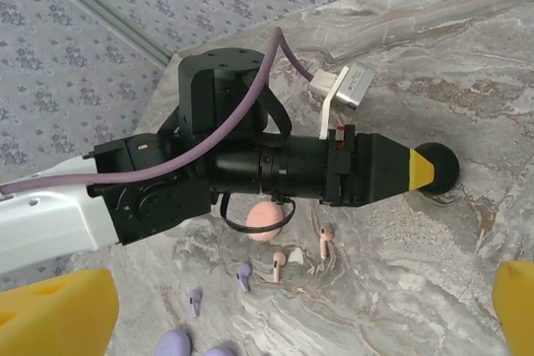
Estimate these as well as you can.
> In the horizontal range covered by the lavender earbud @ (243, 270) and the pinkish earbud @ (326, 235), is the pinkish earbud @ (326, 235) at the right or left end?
Right
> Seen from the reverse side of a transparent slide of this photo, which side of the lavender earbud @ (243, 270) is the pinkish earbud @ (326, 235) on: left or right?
Left
